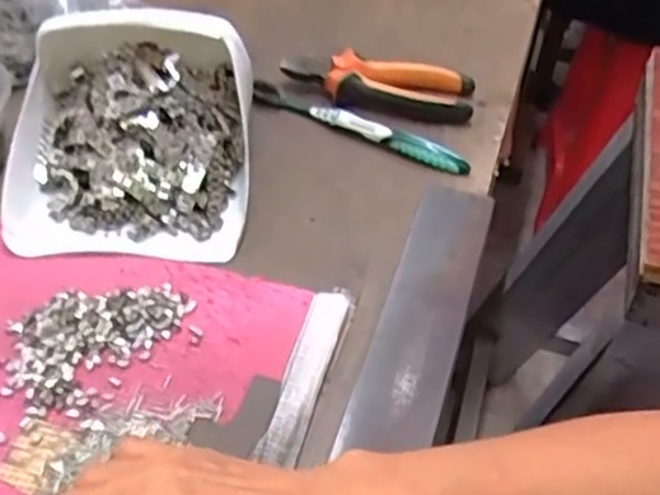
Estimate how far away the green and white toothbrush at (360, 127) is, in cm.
58.9
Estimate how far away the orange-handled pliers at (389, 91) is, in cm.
61.9
